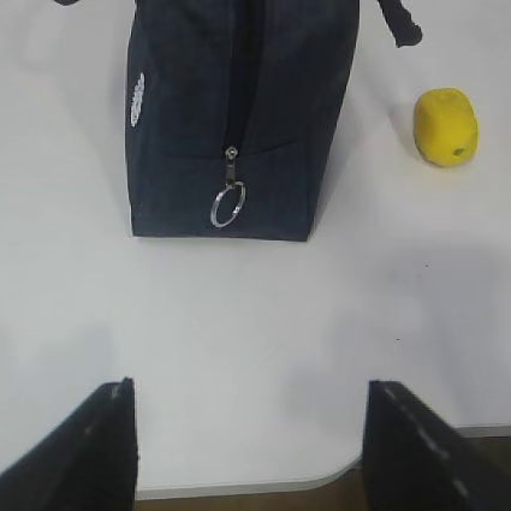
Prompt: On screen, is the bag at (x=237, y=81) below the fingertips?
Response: no

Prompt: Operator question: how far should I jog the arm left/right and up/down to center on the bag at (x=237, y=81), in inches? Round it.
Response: left by 0 / up by 2

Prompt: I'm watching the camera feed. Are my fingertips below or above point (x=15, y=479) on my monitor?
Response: above

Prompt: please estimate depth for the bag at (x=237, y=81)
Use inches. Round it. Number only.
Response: 12

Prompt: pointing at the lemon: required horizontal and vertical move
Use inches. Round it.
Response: right by 6 / up by 0

